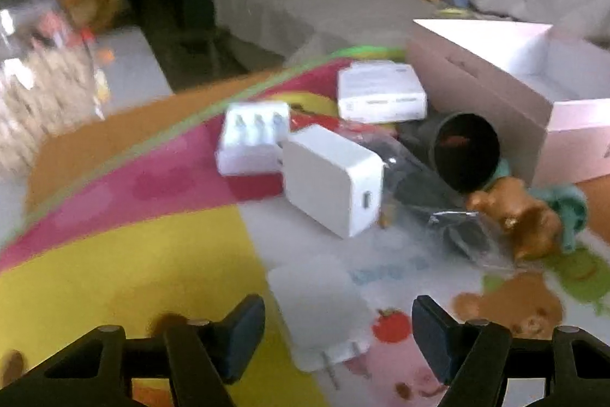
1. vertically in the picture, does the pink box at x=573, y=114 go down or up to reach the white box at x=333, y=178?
down
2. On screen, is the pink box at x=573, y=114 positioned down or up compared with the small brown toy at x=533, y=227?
up
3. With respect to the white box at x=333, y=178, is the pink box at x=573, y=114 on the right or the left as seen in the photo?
right
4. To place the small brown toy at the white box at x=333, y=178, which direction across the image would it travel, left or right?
left
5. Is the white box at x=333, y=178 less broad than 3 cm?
no
